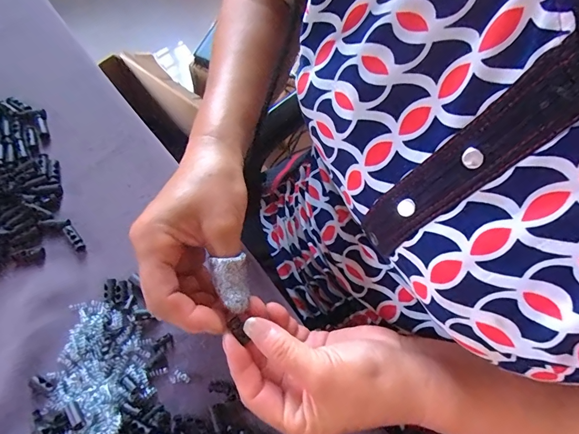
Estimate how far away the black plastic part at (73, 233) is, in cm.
32.6
